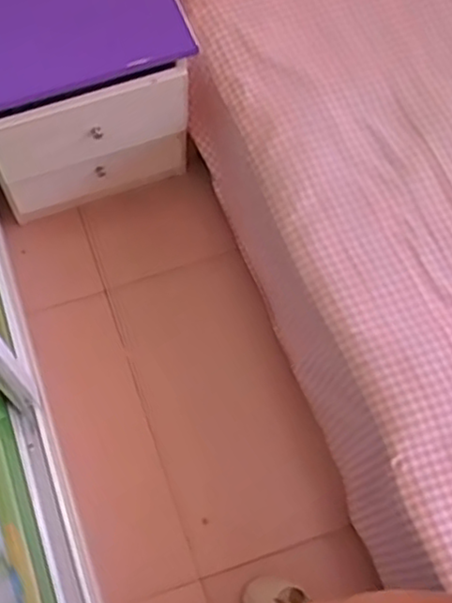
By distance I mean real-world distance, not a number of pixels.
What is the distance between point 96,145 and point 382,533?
2.681 feet

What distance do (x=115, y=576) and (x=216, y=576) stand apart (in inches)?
7.63

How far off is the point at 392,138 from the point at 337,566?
2.503 feet

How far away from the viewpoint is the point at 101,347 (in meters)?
1.358

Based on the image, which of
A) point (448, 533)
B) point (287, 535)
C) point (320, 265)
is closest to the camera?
point (448, 533)

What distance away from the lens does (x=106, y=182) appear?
1386 millimetres

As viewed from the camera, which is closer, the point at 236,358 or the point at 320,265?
the point at 320,265

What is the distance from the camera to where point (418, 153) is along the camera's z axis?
3.941 feet

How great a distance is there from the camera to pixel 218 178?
142.7cm

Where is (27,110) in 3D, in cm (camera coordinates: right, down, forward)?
(-34.6, -33.3, 116.6)

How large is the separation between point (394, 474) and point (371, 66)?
72.1 cm

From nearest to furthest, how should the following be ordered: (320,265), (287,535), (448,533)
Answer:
(448,533) < (320,265) < (287,535)

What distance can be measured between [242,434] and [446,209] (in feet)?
1.781

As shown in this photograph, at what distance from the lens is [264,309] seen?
1.347 m

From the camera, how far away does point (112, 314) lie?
54.52 inches

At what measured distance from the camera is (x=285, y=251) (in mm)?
1172

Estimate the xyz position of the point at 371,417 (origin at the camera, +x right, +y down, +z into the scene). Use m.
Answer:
(0.217, 0.175, 1.035)

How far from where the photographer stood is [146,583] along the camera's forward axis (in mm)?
1241

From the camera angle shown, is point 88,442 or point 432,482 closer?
point 432,482

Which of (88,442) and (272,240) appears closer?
(272,240)

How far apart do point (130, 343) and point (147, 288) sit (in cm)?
12.4

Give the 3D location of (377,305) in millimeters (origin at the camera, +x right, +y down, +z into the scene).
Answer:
(237, 7, 1098)

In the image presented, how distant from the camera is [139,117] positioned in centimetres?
119.0
